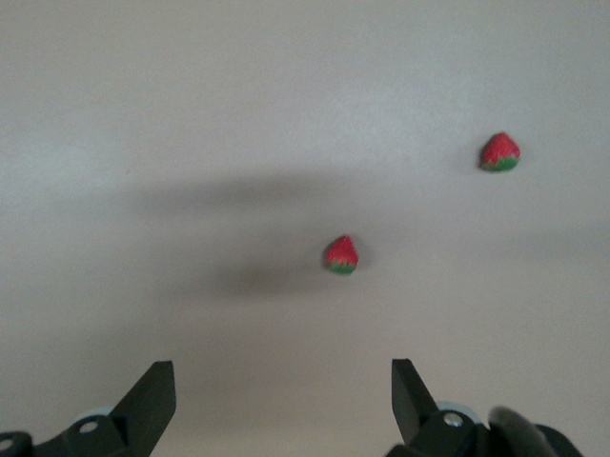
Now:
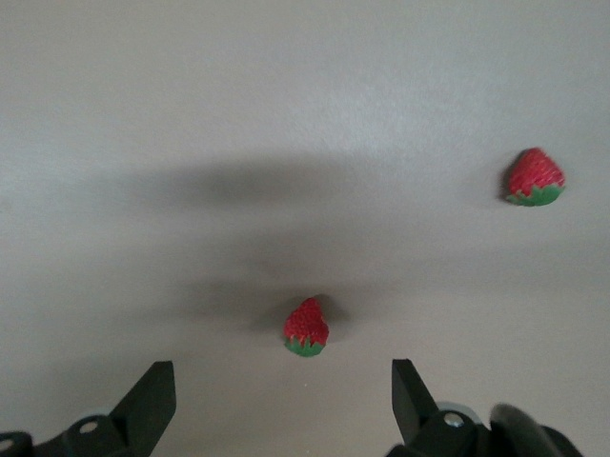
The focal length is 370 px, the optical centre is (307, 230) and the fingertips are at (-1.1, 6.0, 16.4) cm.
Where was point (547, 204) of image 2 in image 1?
[510, 170]
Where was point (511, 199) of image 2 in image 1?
[485, 167]
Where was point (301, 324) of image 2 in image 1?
[340, 249]
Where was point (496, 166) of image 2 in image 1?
[475, 145]
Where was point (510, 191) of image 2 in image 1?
[484, 161]
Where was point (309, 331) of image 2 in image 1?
[346, 253]
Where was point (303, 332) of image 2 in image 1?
[342, 254]
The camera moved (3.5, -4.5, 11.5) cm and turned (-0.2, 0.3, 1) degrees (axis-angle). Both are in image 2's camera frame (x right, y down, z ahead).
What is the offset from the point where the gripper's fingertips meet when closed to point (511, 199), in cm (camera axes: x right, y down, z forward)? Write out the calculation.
In image 1: (485, 167)
Lens distortion: small
Without the rotation = (485, 167) rotated by (0.2, -0.3, -1) degrees = (482, 163)
Parallax in y = 163 - 199 = -36 px
Pixels from centre = 163 - 230 = -67 px
Depth = (focal length × move down - pixels from centre × move ahead) / parallax = (370 × (-4.5) - (-67) × 11.5) / (-36) = (-1665 - (-770.5)) / (-36) = -894.5 / (-36) = 24.8 cm
Right of the camera = (x - centre x) × depth / focal length = (511 - 307) × 24.8 / 370 = 13.7 cm
Down from the camera = (y - centre y) × depth / focal length = (199 - 230) × 24.8 / 370 = -2.1 cm
Offset = (right, down, depth) - fingertips = (13.7, -2.1, 24.8) - (-1.1, 6.0, 16.4) = (14.8, -8.1, 8.4) cm
Between the fingers? no
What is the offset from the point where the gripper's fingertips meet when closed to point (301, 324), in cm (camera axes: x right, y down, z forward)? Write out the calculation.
In image 1: (340, 249)
Lens distortion: small
Without the rotation = (340, 249) rotated by (0.2, -0.3, -1) degrees = (338, 247)
Parallax in y = 247 - 324 = -77 px
Pixels from centre = 247 - 230 = 17 px
Depth = (focal length × move down - pixels from centre × move ahead) / parallax = (370 × (-4.5) - 17 × 11.5) / (-77) = (-1665 - 195.5) / (-77) = -1860.5 / (-77) = 24.2 cm
Right of the camera = (x - centre x) × depth / focal length = (301 - 307) × 24.2 / 370 = -0.4 cm
Down from the camera = (y - centre y) × depth / focal length = (324 - 230) × 24.2 / 370 = 6.1 cm
Offset = (right, down, depth) - fingertips = (-0.4, 6.1, 24.2) - (-1.1, 6.0, 16.4) = (0.7, 0.1, 7.8) cm
Between the fingers? no
